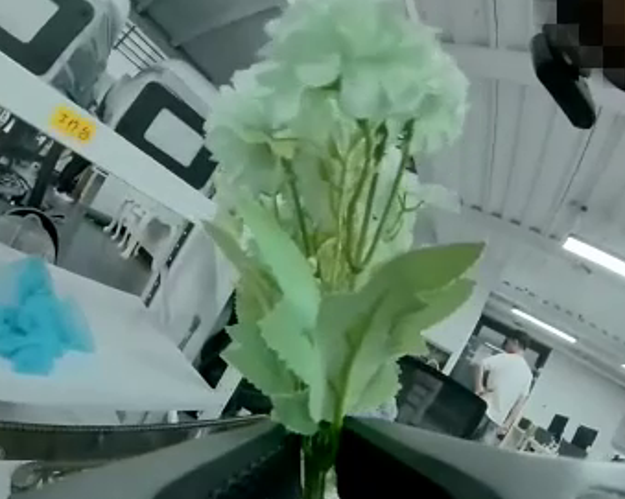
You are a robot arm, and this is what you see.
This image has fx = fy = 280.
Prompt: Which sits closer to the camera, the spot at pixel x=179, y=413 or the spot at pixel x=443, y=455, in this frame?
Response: spot at pixel x=443, y=455

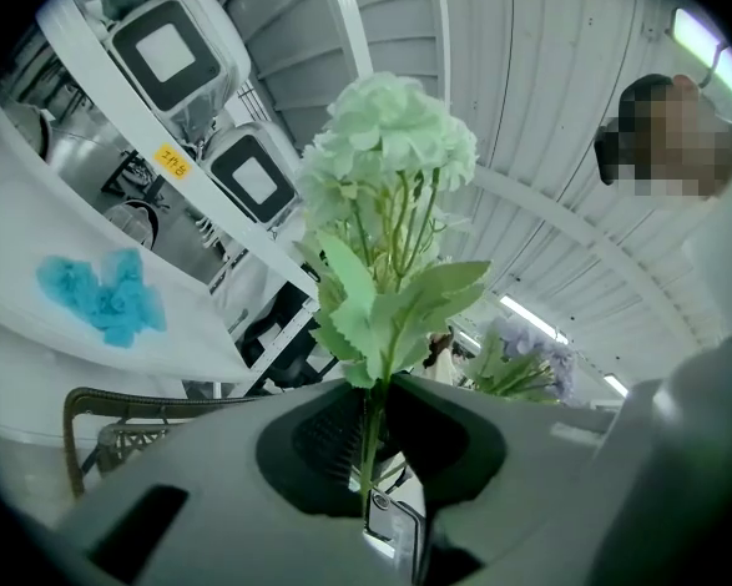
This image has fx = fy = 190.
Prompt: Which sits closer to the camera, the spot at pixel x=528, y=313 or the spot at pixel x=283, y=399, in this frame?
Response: spot at pixel x=283, y=399

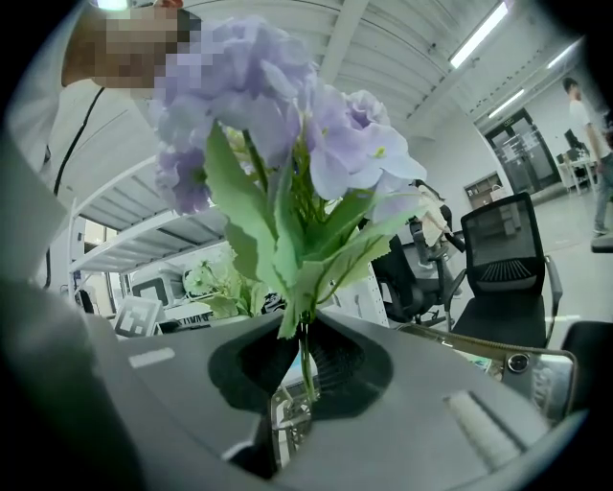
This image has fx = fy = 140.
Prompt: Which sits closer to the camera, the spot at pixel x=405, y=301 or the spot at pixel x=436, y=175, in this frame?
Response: spot at pixel x=405, y=301

